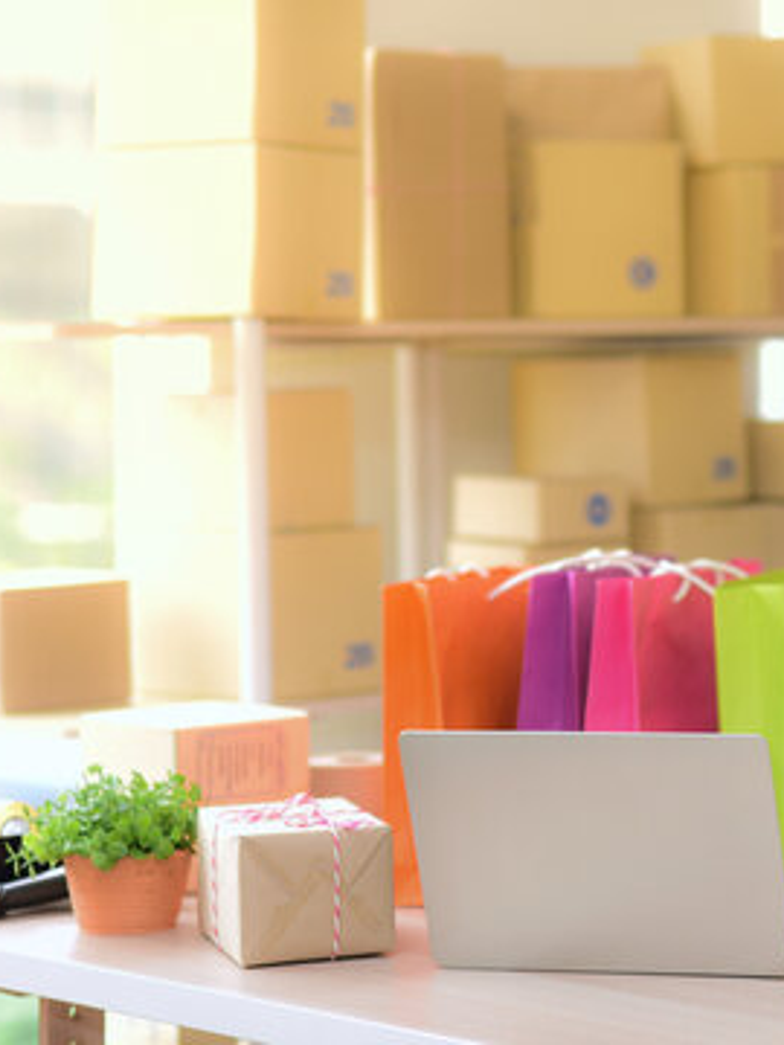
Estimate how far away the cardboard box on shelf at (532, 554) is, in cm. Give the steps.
Opposite edges: (448, 544), (593, 548)
Actual span ≈ 22.2 cm
Span in pixels = √((593 − 448)² + (548 − 544)²) = 145 px
Focal length ≈ 2250 px
Depth = focal length × actual span ÷ span in pixels = 2250 × 22.2 ÷ 145 = 344.5 cm
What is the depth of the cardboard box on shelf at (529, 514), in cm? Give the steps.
Opposite edges: (451, 506), (628, 516)
Actual span ≈ 27.2 cm
Span in pixels = √((628 − 451)² + (516 − 506)²) = 177 px
Depth = focal length × actual span ÷ span in pixels = 2250 × 27.2 ÷ 177 = 345.8 cm
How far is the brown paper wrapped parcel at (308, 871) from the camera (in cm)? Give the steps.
Opposite edges: (198, 881), (393, 881)
Actual span ≈ 15.2 cm
Span in pixels = 393 − 198 = 195 px
Depth = focal length × actual span ÷ span in pixels = 2250 × 15.2 ÷ 195 = 175.4 cm
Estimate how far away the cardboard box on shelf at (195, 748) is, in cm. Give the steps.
Opposite edges: (81, 754), (310, 754)
Actual span ≈ 20.4 cm
Span in pixels = 310 − 81 = 229 px
Depth = focal length × actual span ÷ span in pixels = 2250 × 20.4 ÷ 229 = 200.4 cm
